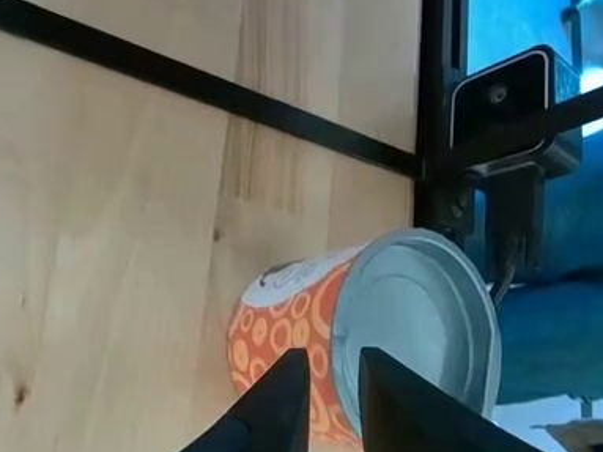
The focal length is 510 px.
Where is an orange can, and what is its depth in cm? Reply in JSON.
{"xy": [334, 304], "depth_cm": 12.3}
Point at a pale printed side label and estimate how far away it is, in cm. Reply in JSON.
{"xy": [288, 277], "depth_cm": 15.2}
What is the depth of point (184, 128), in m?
0.171
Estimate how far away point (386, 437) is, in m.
0.082
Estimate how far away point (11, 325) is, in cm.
13.6
